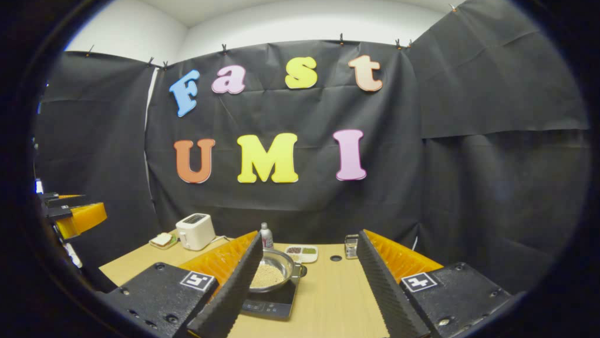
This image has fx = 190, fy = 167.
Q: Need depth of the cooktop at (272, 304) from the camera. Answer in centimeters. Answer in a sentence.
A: The z-distance from the camera to the cooktop at (272, 304) is 43.0 cm.
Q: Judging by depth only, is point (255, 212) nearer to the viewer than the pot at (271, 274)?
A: no
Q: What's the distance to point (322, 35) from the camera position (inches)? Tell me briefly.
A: Point (322, 35) appears at a camera distance of 43.2 in.
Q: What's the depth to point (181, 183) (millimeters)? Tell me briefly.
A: The depth of point (181, 183) is 1117 mm.
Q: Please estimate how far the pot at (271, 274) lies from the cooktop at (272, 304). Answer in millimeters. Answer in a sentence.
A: The distance separating the pot at (271, 274) and the cooktop at (272, 304) is roughly 181 mm.
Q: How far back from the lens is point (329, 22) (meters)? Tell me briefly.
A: In camera coordinates, point (329, 22) has a depth of 1.094 m.
